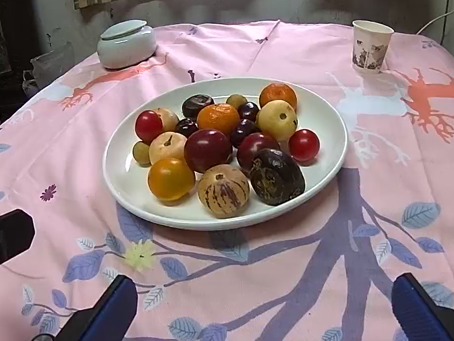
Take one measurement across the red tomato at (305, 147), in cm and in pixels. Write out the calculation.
Actual span ≈ 3.1 cm
Edges: (292, 134), (314, 156)
Apparent span = √((314 - 292)² + (156 - 134)²) = 31 px
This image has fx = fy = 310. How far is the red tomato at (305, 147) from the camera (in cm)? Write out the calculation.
Distance = focal length · actual span / apparent span = 310 · 3.1 / 31 = 31.0 cm
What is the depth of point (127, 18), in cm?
116.0
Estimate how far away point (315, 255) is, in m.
0.23
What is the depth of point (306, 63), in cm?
51.6
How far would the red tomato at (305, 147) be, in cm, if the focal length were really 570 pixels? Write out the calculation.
Distance = focal length · actual span / apparent span = 570 · 3.1 / 31 = 57.0 cm
